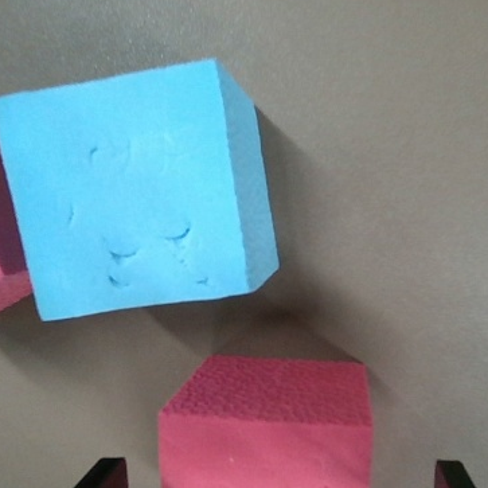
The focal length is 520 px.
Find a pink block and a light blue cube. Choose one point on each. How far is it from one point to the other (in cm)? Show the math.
Pink block: pixel (265, 437), depth: about 14.2 cm
Light blue cube: pixel (137, 182), depth: about 13.5 cm
Difference across the image: about 7.6 cm
Depth difference = 14.2 - 13.5 = 0.7 cm
Straight-line distance = sqrt(difference across the image^2 + depth difference^2) = sqrt(7.6^2 + 0.7^2) = 7.6 cm
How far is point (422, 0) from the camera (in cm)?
17.9
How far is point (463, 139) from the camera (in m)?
0.19
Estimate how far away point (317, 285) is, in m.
0.20
